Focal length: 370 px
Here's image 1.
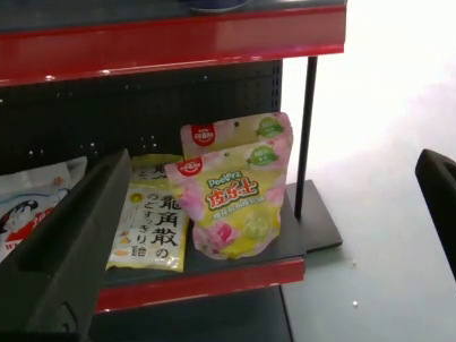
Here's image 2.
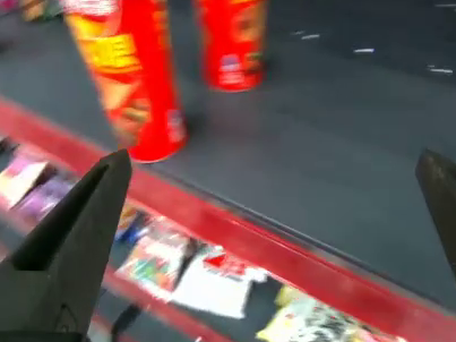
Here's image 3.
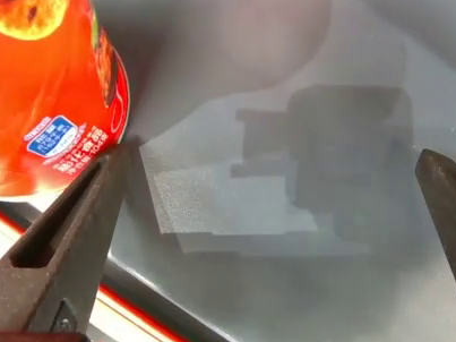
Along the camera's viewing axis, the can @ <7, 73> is 0.07 m out.
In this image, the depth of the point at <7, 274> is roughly 0.07 m.
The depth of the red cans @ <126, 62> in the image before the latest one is 0.29 m.
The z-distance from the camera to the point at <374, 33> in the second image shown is 0.48 m.
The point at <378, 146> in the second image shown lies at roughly 0.38 m from the camera.
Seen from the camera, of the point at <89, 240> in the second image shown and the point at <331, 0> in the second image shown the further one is the point at <331, 0> in the second image shown.
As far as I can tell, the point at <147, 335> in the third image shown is 0.13 m from the camera.
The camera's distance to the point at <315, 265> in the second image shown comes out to 0.29 m.
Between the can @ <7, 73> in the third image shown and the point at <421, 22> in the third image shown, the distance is 0.15 m.
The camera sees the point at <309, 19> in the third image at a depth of 0.14 m.
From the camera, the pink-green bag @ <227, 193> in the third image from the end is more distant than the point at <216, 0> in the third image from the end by 0.25 m.
